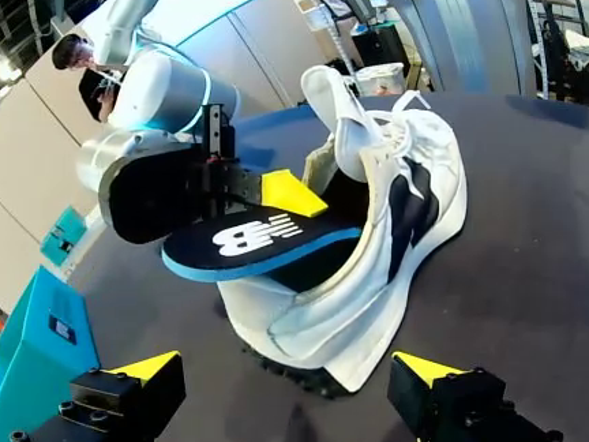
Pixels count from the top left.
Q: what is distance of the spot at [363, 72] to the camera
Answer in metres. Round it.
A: 2.17 metres
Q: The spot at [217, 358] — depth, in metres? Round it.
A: 0.25 metres
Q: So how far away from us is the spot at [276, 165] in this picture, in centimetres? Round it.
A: 46 centimetres
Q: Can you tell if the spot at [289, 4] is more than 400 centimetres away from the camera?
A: no
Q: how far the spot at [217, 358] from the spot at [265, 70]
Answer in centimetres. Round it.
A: 262 centimetres
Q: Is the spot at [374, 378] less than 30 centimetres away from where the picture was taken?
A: yes
